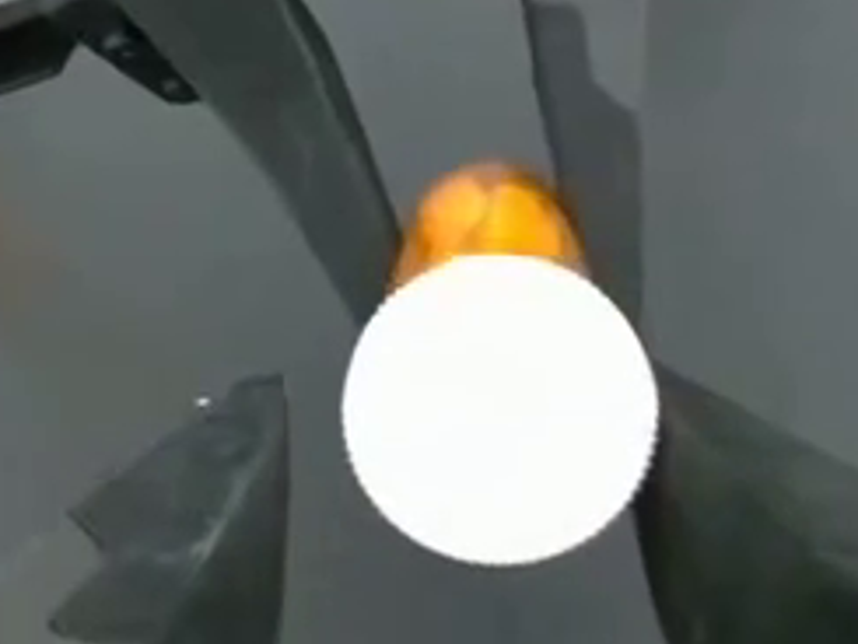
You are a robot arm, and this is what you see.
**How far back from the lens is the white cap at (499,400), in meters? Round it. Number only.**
0.09

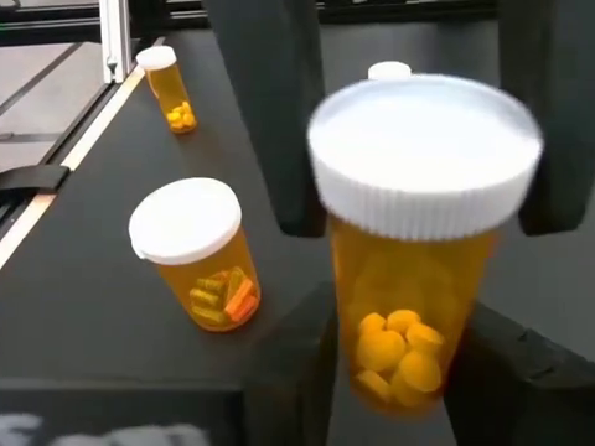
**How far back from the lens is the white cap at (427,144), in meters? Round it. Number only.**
0.05

